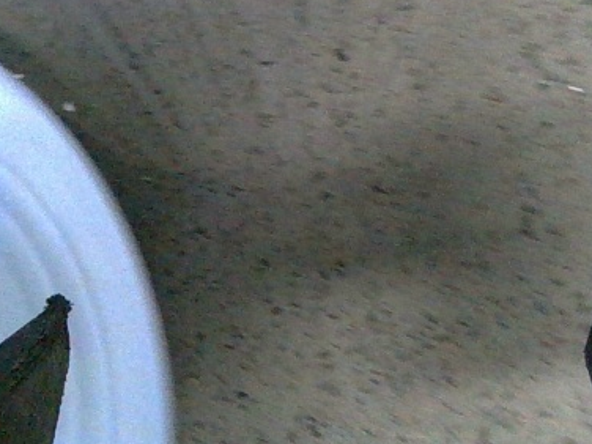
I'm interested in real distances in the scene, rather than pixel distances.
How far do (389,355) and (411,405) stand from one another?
0.044ft

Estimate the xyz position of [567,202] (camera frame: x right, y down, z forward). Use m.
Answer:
(0.070, -0.005, 0.165)

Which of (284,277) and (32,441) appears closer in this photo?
(32,441)

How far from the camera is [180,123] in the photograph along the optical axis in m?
0.170

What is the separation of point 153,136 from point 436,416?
4.07 inches

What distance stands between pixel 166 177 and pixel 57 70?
0.148 feet

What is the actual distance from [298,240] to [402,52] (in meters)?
0.059

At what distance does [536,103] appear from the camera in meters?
0.168

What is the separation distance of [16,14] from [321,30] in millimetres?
89

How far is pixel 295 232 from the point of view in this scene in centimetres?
16.5

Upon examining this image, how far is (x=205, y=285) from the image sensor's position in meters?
0.164

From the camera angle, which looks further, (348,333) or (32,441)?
(348,333)

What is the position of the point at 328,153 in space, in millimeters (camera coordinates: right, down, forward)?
(8, -18, 168)

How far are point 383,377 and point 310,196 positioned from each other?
50 millimetres

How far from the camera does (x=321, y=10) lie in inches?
6.84

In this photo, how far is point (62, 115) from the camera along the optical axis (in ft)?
0.559

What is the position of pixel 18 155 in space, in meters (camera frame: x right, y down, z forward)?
(-0.069, -0.017, 0.151)

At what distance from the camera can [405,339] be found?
162 mm

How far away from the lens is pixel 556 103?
0.167 m

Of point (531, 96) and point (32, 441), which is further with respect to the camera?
point (531, 96)

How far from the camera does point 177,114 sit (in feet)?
0.559
